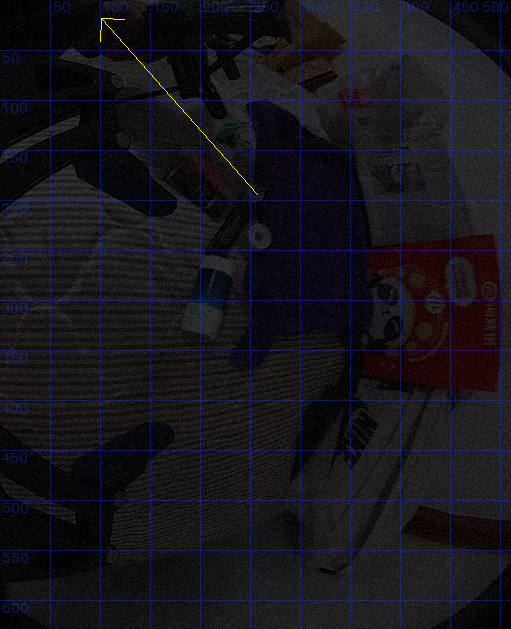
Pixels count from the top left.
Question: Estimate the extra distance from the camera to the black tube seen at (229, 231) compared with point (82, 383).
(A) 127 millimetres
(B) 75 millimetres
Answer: B

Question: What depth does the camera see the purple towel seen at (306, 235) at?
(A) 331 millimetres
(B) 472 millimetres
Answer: A

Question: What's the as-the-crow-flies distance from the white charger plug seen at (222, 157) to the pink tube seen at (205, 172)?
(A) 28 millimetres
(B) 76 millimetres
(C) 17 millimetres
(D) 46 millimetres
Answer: A

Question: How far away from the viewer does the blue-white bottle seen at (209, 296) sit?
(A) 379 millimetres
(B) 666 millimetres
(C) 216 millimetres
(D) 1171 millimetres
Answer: C

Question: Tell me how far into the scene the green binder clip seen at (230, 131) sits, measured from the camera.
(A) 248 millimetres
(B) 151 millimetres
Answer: A

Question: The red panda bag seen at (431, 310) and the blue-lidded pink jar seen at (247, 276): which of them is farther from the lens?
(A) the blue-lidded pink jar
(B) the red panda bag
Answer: B

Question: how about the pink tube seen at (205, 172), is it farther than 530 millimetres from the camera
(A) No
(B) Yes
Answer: A

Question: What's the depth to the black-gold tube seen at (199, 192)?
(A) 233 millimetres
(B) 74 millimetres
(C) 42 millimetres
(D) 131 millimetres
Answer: A

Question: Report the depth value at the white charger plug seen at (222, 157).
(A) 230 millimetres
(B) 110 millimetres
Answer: A

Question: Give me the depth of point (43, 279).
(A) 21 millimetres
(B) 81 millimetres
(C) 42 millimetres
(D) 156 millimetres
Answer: D

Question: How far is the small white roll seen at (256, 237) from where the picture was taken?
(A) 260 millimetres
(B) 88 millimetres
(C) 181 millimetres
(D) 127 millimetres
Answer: A

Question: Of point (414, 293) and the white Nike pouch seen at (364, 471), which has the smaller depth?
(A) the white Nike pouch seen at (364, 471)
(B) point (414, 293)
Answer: A

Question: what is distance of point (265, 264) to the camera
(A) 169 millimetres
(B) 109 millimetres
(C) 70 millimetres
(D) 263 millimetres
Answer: D

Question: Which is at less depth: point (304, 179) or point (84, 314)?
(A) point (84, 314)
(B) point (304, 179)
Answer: A

